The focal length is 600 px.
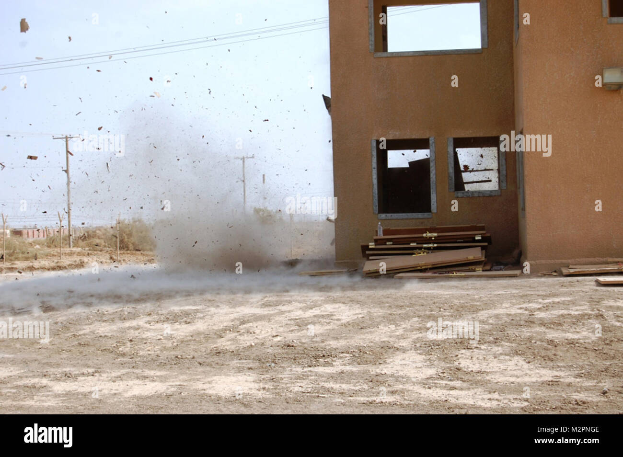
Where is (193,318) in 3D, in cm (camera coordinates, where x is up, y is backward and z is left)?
(-144, -968, 189)

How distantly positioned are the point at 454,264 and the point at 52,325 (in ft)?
25.9

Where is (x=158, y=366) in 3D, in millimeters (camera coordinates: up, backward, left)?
(-1711, -7484, 1902)

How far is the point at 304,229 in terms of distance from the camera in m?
32.5

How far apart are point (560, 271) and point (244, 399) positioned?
317 inches

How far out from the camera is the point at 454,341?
7.55m

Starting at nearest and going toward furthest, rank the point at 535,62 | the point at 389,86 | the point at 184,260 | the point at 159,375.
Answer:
the point at 159,375 < the point at 535,62 < the point at 389,86 < the point at 184,260

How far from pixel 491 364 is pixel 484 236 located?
694 cm

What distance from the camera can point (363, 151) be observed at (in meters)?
14.6

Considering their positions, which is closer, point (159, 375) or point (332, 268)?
point (159, 375)

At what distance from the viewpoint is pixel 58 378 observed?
6.90 metres

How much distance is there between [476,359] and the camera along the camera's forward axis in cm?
684

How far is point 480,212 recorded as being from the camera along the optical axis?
47.0ft

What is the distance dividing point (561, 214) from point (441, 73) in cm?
473

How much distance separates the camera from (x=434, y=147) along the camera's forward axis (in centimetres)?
1451

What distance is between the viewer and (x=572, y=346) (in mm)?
7008

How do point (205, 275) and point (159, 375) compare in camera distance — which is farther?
point (205, 275)

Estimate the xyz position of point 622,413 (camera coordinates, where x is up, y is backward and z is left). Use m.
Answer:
(-1.48, -4.80, -2.48)

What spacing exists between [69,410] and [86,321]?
16.2 ft

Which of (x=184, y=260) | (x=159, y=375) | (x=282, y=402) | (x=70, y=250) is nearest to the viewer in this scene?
(x=282, y=402)

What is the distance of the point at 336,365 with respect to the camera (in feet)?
23.2

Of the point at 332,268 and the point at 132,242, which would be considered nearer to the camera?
the point at 332,268

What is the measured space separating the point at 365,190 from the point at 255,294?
14.8 feet
